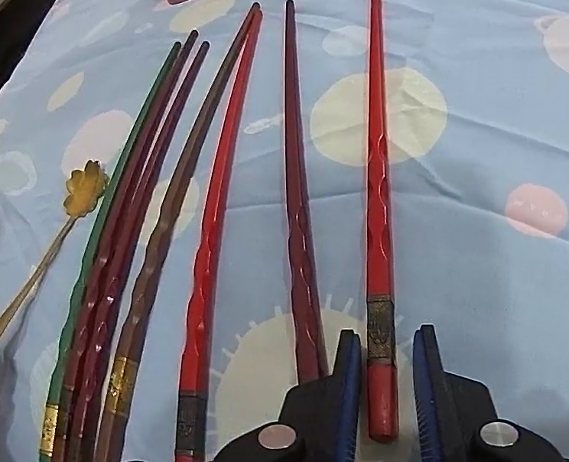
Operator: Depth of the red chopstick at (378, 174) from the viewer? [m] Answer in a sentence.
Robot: The z-distance from the camera to the red chopstick at (378, 174) is 0.154 metres.
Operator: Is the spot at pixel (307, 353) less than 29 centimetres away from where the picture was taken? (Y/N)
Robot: Y
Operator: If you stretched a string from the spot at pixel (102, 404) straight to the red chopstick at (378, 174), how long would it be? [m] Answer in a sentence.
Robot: The 3D distance between the spot at pixel (102, 404) and the red chopstick at (378, 174) comes to 0.125 metres.
